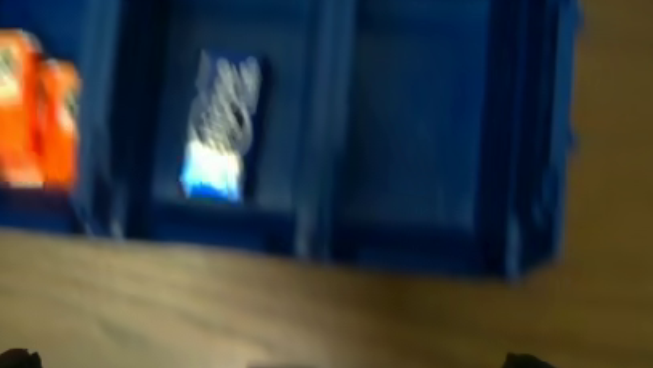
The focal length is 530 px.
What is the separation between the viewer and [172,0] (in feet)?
0.961

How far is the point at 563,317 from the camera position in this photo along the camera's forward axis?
30.6 centimetres

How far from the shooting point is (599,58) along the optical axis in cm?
32.1

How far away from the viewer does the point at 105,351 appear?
0.280m

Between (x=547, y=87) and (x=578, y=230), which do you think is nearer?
(x=547, y=87)

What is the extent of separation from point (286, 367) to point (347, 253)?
0.249 feet

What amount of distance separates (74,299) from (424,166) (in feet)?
0.689

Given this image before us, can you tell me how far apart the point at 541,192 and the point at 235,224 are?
0.150 metres

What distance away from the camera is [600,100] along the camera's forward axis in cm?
31.9

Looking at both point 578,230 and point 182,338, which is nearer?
point 182,338

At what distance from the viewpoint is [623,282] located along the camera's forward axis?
31.1cm

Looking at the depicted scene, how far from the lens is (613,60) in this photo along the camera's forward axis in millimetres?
321

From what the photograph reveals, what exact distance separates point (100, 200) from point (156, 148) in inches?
2.81

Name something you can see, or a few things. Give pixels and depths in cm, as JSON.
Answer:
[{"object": "blue tray", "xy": [440, 110], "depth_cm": 30.5}, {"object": "blue-wrapped candy", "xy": [219, 126], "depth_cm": 27.8}]

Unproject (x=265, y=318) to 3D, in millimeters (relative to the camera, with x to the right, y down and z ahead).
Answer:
(-35, 75, 290)

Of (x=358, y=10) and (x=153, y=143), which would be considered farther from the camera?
(x=358, y=10)

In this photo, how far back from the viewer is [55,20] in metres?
0.287

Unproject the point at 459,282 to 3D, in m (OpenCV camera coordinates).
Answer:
(0.074, 0.055, 0.302)
